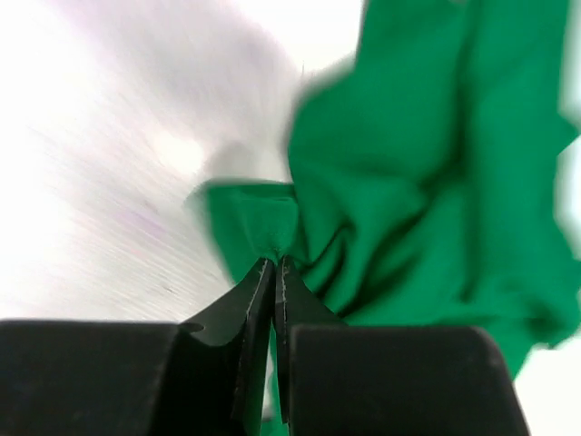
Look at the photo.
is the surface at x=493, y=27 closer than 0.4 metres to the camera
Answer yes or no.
Yes
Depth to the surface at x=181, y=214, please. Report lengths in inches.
About 8.3 inches
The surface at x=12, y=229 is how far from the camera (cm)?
About 20.5 centimetres
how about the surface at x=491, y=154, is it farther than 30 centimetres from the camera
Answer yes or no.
No
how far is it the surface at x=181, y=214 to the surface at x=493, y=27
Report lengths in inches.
About 7.5 inches
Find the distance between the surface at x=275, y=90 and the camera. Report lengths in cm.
About 18.5 centimetres
